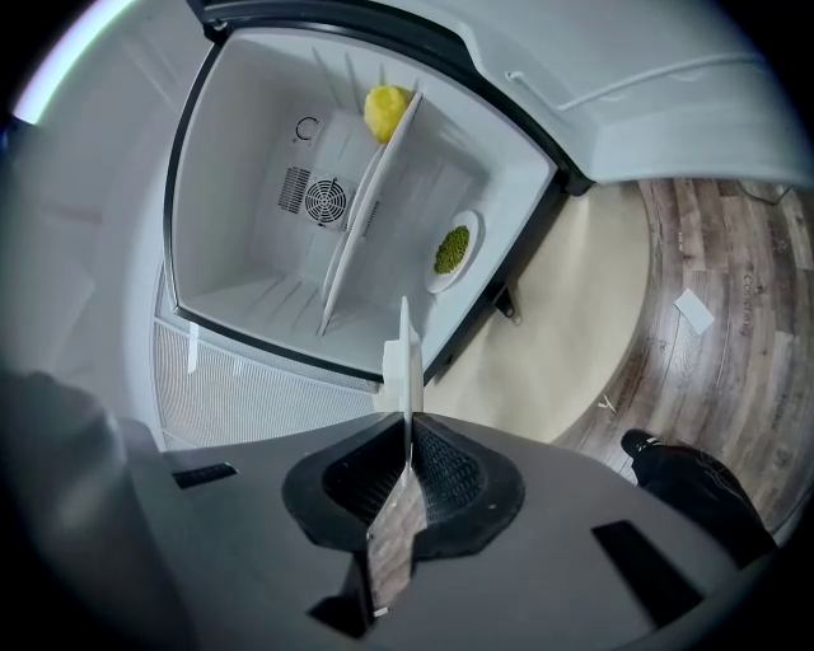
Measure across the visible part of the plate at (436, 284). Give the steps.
Physical span ≈ 15.3 cm
Opposite edges: (432, 293), (473, 211)
Apparent span = √((473 - 432)² + (293 - 211)²) = 92 px
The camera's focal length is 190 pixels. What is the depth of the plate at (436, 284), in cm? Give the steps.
Depth = focal length × physical span / apparent span = 190 × 15.3 / 92 = 31.6 cm
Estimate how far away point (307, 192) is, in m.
0.31
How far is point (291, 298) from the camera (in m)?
0.33
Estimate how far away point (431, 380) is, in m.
0.37
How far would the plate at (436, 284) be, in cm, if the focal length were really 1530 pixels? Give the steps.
Depth = focal length × physical span / apparent span = 1530 × 15.3 / 92 = 254.4 cm
